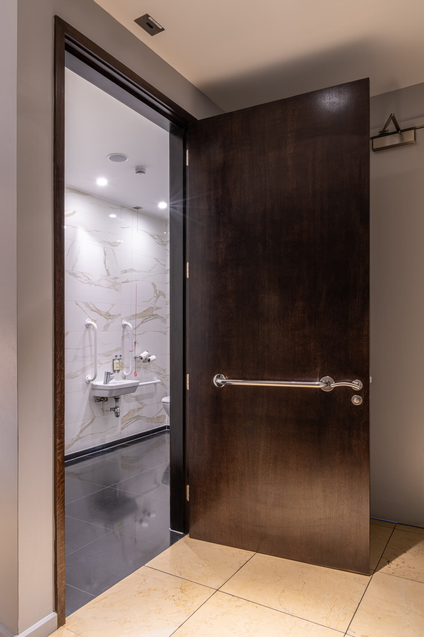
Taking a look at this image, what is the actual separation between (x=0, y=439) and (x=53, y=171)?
1.05 meters

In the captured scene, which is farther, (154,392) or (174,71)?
(154,392)

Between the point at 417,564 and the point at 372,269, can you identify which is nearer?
the point at 417,564

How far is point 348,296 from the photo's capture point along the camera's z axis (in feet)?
6.78

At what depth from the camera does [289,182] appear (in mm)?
2197

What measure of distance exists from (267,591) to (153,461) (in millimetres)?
2298

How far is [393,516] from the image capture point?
8.44ft

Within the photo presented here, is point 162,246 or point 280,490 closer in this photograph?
point 280,490

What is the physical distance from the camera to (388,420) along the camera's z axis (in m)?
2.60

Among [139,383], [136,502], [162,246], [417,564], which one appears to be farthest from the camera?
[162,246]

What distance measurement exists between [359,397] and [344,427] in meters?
0.17

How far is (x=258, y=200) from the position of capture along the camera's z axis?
2264mm

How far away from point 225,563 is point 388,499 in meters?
1.11

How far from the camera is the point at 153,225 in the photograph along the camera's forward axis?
17.9 ft

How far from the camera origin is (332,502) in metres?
2.08

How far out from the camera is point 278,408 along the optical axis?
220 centimetres

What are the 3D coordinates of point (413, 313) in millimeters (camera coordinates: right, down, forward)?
(1202, -27, 2533)

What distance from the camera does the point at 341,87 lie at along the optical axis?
2.10m

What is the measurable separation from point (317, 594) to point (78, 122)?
317 cm

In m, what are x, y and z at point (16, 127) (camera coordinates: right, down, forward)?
(-0.71, -0.69, 1.54)

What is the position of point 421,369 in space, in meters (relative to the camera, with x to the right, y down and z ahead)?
(1.24, 0.30, 2.51)

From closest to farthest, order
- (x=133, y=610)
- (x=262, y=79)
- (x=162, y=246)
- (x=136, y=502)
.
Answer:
(x=133, y=610), (x=262, y=79), (x=136, y=502), (x=162, y=246)

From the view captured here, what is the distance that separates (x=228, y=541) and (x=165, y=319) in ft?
11.8
